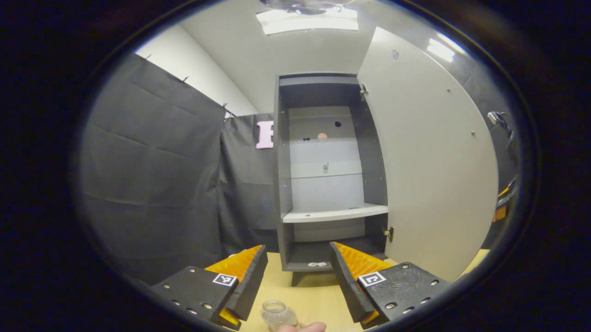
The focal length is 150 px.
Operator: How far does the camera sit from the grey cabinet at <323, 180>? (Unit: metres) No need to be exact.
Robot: It's roughly 0.21 m from the lens.
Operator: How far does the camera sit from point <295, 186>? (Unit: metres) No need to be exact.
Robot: It's roughly 0.21 m from the lens.
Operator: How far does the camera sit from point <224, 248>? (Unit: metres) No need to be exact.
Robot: It's roughly 0.27 m from the lens.
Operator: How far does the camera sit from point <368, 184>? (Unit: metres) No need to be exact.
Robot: It's roughly 0.18 m from the lens.
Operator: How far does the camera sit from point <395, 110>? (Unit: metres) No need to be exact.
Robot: It's roughly 0.10 m from the lens.
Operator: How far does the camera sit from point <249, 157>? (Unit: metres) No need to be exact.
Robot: It's roughly 0.35 m from the lens.
